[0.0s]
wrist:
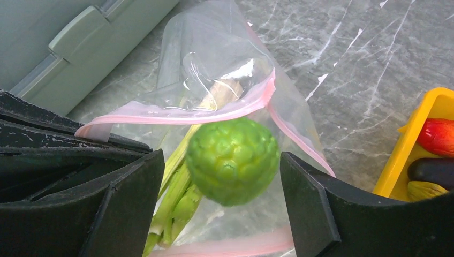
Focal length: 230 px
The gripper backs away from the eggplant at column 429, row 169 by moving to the left.
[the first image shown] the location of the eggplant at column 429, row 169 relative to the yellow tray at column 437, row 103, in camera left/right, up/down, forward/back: 2.8 centimetres to the left, 9.4 centimetres down and 1.9 centimetres back
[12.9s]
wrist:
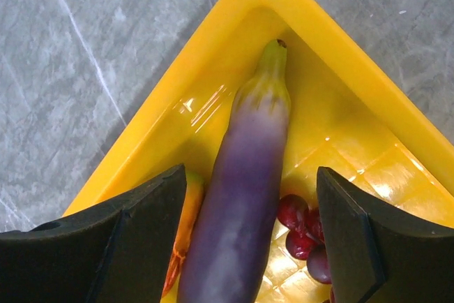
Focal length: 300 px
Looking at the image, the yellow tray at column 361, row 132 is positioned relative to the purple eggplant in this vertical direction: up.
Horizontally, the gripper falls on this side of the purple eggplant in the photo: right
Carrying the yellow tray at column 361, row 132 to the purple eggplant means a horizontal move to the left in the frame.
